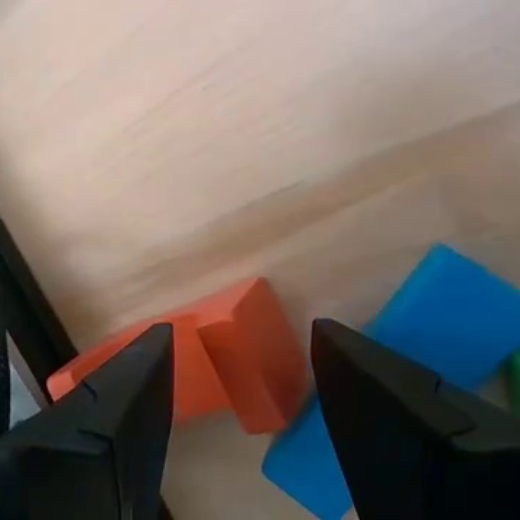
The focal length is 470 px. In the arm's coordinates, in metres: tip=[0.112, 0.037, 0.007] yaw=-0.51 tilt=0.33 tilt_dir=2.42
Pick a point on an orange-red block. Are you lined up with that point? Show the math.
Orange-red block: at (220, 360)
Going straight down, the gripper lands at: (237, 346)
Error right in the picture ≈ -0.002 m
Error up in the picture ≈ 0.000 m
Picture right, in the arm's axes = (cos(yaw), sin(yaw)) = (cos(-0.51), sin(-0.51)) = (0.873, -0.488)
Picture up, in the arm's axes = (-sin(yaw), cos(yaw)) = (0.488, 0.873)
Move = error right × picture right + error up × picture up = -0.002 × (0.873, -0.488) + 0.000 × (0.488, 0.873) = (-0.002, 0.001) m
Target = tip + move = (0.112, 0.037) + (-0.002, 0.001) = (0.110, 0.038) m
Length of the move = √((-0.002)² + 0.001²) = 0.002 m
Lined up (within 0.02 m)? 0.002 < 0.02, so yes
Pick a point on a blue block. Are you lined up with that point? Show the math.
Blue block: at (445, 306)
Going straight down, the gripper lands at: (237, 346)
Error right in the picture ≈ 0.042 m
Error up in the picture ≈ 0.014 m
Picture right, in the arm's axes = (cos(yaw), sin(yaw)) = (cos(-0.51), sin(-0.51)) = (0.873, -0.488)
Picture up, in the arm's axes = (-sin(yaw), cos(yaw)) = (0.488, 0.873)
Move = error right × picture right + error up × picture up = 0.042 × (0.873, -0.488) + 0.014 × (0.488, 0.873) = (0.043, -0.008) m
Target = tip + move = (0.112, 0.037) + (0.043, -0.008) = (0.155, 0.029) m
Length of the move = √(0.043² + (-0.008)²) = 0.044 m
Lined up (within 0.02 m)? 0.044 ≥ 0.02, so no
